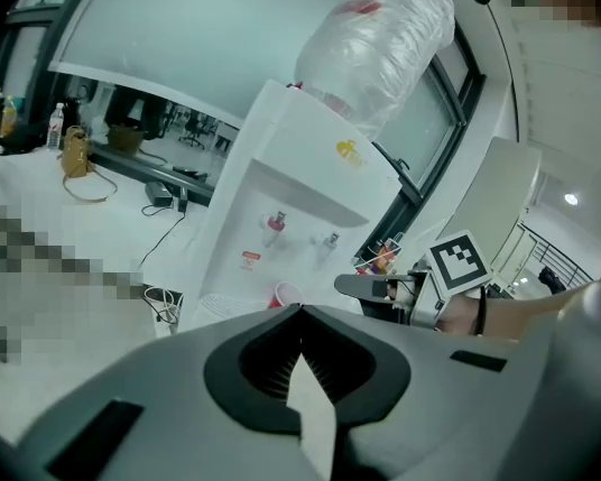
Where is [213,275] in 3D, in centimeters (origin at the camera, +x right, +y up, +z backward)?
(-16.6, -6.9, -30.3)

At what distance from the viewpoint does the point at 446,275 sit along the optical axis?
0.150m

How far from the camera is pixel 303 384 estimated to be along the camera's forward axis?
53.7 centimetres

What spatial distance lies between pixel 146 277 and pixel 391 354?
31.37 inches

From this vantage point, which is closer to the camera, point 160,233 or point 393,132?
point 160,233

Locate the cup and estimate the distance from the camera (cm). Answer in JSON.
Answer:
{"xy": [284, 295], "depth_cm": 36.9}

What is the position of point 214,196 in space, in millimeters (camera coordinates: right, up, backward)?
(-115, 58, -208)

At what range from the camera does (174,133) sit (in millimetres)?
758

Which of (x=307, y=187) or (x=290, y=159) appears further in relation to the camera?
(x=307, y=187)

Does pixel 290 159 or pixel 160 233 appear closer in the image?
pixel 290 159

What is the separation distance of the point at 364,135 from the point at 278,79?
0.667 meters

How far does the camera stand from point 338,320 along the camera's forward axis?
0.296 feet

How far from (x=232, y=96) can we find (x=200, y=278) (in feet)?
2.565

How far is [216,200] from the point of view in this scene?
20.9 cm

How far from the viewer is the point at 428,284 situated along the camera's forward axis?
0.520 ft

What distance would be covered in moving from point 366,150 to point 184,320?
1.614 feet

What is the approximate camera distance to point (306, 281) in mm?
402

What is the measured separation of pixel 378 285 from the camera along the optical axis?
0.208m
